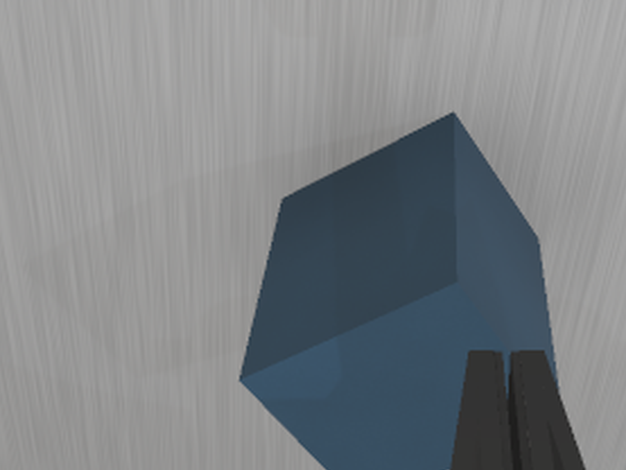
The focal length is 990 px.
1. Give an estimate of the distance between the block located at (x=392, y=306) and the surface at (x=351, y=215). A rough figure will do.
0.04m.
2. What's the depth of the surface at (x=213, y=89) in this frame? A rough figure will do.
0.24m.
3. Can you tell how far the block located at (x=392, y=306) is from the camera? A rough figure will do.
0.19m.
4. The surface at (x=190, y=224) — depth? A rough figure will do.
0.26m.
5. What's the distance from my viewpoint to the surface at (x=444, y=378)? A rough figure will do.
0.20m.
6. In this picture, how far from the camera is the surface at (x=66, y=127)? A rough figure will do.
0.25m.
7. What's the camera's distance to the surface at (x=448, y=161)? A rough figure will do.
0.22m.
